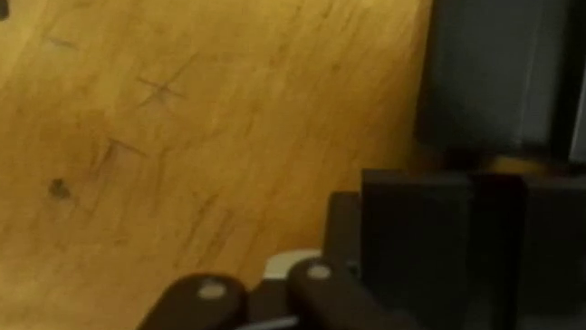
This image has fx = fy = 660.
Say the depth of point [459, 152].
Approx. 0.175 meters
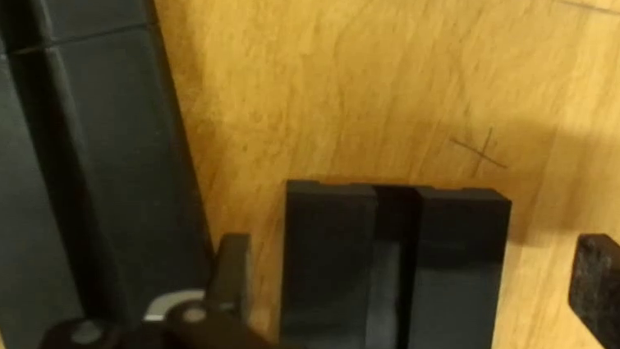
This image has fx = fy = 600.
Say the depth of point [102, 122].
Approx. 0.159 meters
